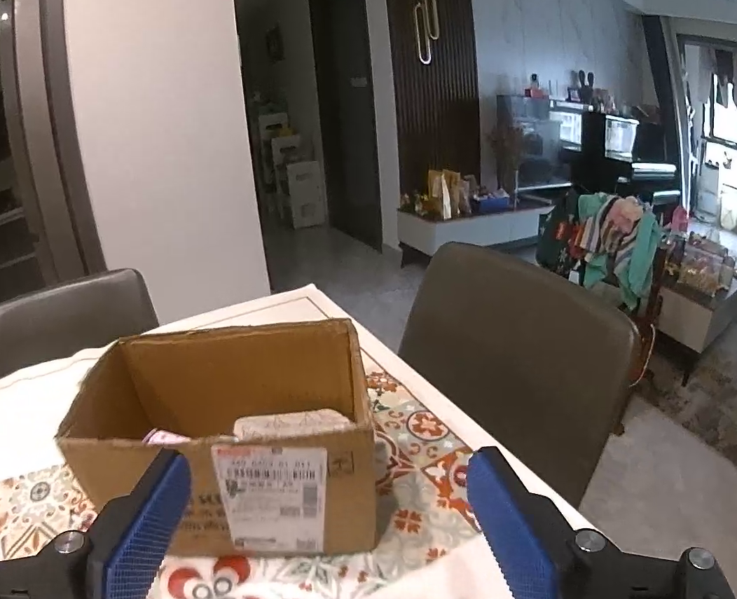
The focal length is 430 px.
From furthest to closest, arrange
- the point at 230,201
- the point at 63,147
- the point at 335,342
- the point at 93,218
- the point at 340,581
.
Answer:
the point at 230,201, the point at 93,218, the point at 63,147, the point at 335,342, the point at 340,581

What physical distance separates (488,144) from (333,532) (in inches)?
116.80

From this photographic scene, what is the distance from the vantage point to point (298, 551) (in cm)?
30.5

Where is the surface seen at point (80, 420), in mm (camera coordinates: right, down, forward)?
(-225, 92, 275)

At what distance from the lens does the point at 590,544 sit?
2.76 inches

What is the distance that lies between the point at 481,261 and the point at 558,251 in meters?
0.843

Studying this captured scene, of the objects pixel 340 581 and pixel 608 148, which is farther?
pixel 608 148

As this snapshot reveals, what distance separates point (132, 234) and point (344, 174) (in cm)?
230.1

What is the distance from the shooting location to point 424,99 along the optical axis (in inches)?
98.36

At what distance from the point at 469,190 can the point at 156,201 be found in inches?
73.78

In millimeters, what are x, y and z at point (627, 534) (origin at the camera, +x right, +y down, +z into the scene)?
(780, 656, 958)

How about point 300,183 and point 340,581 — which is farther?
point 300,183

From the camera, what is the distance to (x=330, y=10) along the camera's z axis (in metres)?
2.767

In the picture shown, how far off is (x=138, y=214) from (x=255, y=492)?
132.9cm

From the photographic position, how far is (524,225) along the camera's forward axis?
2.720 m

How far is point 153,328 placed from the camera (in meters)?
0.694

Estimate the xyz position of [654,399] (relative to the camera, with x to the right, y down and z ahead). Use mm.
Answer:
(1203, 381, 1478)

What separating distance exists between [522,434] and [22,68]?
6.055ft

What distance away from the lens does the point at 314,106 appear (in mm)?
3408

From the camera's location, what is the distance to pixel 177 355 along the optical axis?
37.2 cm

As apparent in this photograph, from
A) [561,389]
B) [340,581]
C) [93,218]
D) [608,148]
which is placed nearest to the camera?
[340,581]

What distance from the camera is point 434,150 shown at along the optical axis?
2.667 meters
